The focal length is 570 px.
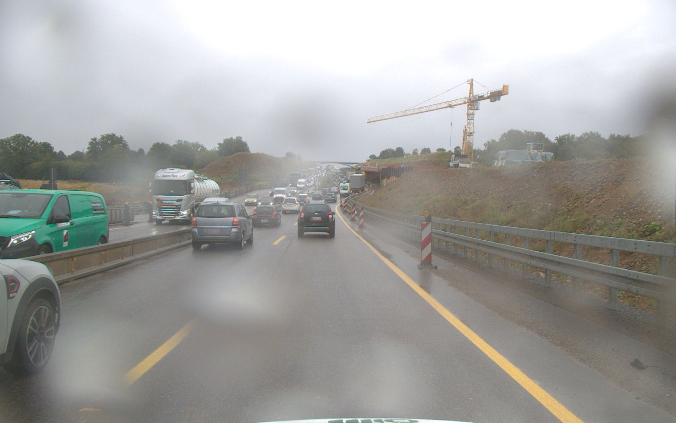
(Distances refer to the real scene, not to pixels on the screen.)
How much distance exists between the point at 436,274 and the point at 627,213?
10.5 meters

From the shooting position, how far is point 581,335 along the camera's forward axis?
7215mm

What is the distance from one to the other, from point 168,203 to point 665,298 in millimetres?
35099

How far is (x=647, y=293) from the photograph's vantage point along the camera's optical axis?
7.83 metres

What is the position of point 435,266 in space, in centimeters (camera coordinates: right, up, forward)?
(242, -146, 1496)

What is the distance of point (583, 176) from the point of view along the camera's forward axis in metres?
29.5

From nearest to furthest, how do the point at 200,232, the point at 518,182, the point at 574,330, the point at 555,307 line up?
the point at 574,330 < the point at 555,307 < the point at 200,232 < the point at 518,182

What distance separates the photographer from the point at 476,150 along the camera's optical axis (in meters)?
14.8

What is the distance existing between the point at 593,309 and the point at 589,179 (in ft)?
69.2

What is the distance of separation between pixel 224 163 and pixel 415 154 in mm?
6886

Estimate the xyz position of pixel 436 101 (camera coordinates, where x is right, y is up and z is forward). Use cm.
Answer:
(240, 263, 1473)

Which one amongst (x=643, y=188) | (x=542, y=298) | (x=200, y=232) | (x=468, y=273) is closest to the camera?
(x=542, y=298)

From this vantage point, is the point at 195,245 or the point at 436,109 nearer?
the point at 436,109

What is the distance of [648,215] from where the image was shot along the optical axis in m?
19.8

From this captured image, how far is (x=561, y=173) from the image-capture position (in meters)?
33.5

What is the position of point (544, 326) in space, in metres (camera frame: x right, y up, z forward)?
(2.71, -1.52, 7.66)

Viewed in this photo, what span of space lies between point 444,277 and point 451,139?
3926 millimetres

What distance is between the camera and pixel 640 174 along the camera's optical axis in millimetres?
24441

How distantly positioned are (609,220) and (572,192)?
6596mm

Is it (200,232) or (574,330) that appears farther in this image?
(200,232)

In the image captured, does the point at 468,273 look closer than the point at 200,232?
Yes

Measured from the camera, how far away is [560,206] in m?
27.6

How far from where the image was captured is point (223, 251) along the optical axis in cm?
1893
